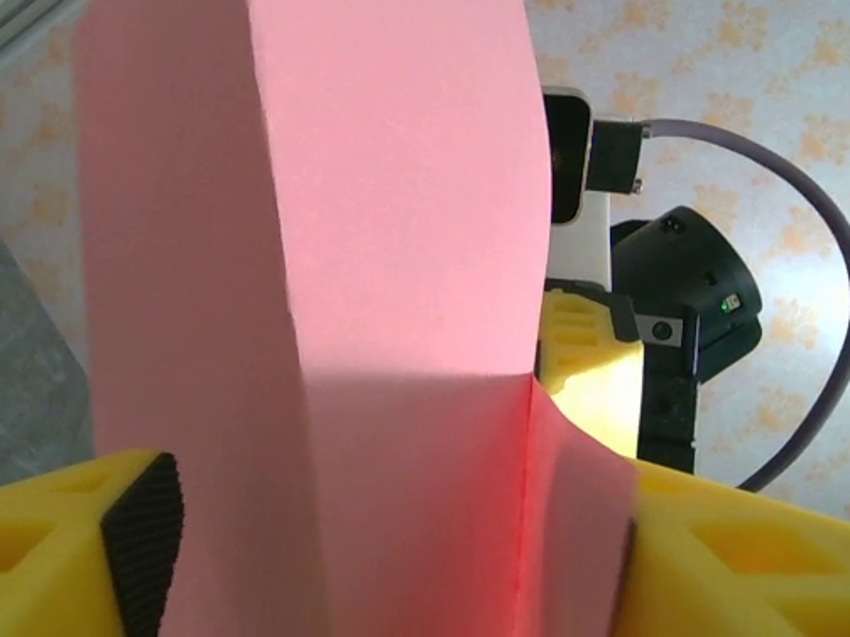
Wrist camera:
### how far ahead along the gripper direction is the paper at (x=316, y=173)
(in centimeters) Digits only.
2.4

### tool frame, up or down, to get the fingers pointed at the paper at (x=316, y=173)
up

